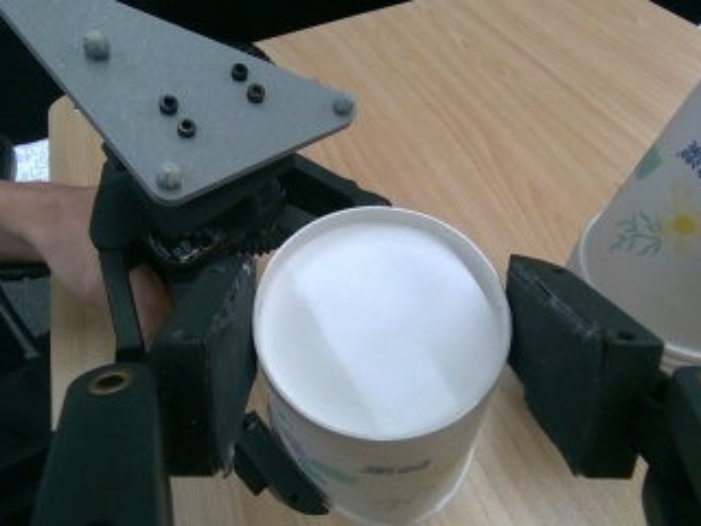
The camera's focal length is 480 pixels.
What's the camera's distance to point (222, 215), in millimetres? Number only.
156
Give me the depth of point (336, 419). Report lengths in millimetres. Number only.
77
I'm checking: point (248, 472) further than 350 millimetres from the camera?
no
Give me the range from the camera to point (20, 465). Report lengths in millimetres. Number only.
309
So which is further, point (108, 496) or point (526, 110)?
point (526, 110)
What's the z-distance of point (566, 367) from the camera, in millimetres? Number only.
76
